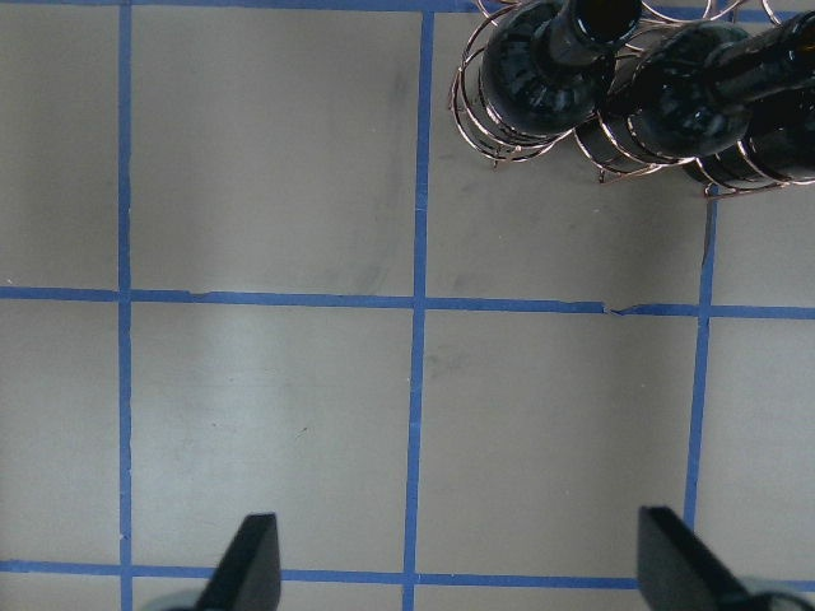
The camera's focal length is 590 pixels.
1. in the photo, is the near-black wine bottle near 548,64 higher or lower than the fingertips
Higher
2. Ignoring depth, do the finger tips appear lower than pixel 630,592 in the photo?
No
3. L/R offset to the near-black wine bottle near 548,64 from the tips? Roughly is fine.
Right: 0.05 metres
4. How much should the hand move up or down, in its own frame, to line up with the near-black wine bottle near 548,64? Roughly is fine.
Up: 0.16 metres
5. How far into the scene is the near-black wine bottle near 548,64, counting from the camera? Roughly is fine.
0.28 metres
